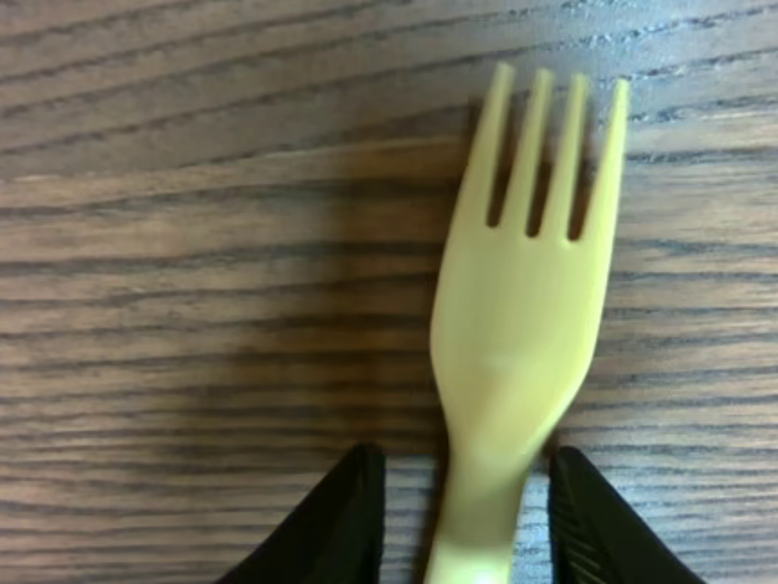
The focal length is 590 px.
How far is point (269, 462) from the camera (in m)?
0.103
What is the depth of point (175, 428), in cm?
10.3
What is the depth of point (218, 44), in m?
0.089
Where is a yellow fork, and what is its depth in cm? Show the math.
Position in the image: (523, 287)
Edge pixels: (434, 316), (594, 343)
Apparent size = √((594 − 434)² + (343 − 316)²) = 162 px
Real size ≈ 2.5 cm
Depth = focal length × real size / apparent size = 590 × 2.5 / 162 = 9.1 cm
